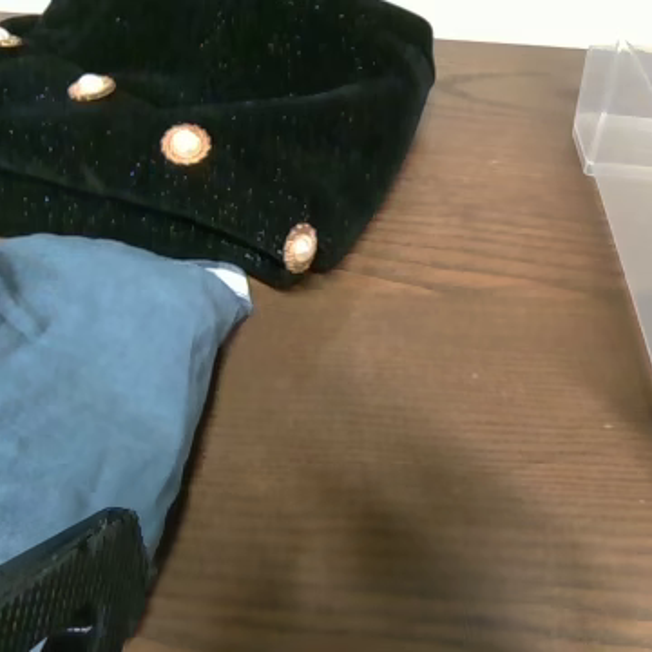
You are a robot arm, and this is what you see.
Where is the black fabric at [299, 75] left-right relative to the gripper fingers, and how far? Use a full sentence.

For the fingers to line up with the black fabric at [299, 75], the hand should shift 69 millimeters left.

The black fabric at [299, 75] — how far ahead of the fingertips along the approach axis? Use a full sentence.

In the gripper's forward direction, the gap from the tips to the black fabric at [299, 75] measures 327 millimeters.

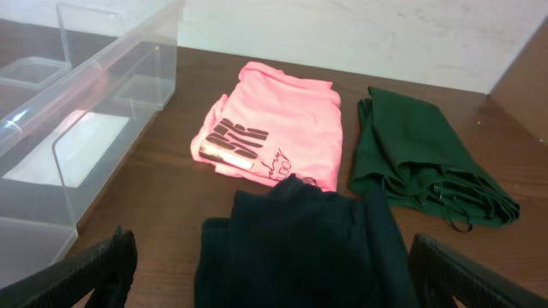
Where is the black fabric at [305, 249] left-right relative to the gripper fingers, and how far? Use a full sentence.

For the fingers to line up with the black fabric at [305, 249], the hand should shift 29 millimeters right.

The container at [121, 80] — how far ahead of the fingertips along the approach axis? Use a full sentence.

In the gripper's forward direction, the gap from the tips to the container at [121, 80] measures 190 millimeters.

